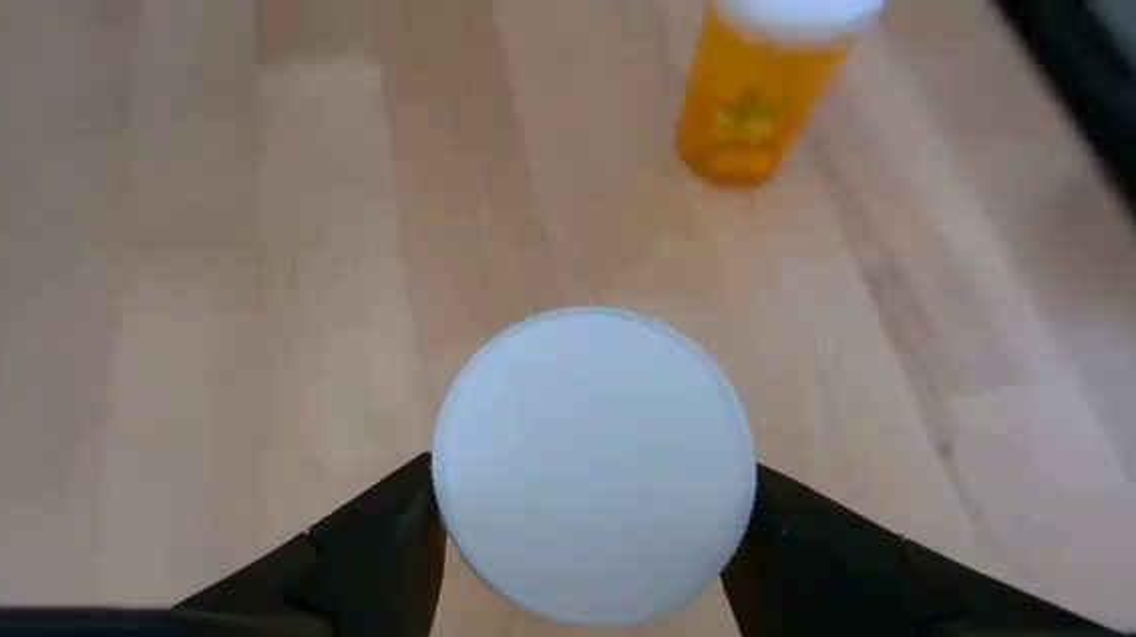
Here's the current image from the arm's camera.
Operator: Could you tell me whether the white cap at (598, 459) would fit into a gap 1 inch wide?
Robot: No
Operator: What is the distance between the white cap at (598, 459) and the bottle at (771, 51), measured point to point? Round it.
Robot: 5 inches
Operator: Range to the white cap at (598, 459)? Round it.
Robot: 4 inches
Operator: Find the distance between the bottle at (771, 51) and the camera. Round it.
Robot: 7 inches
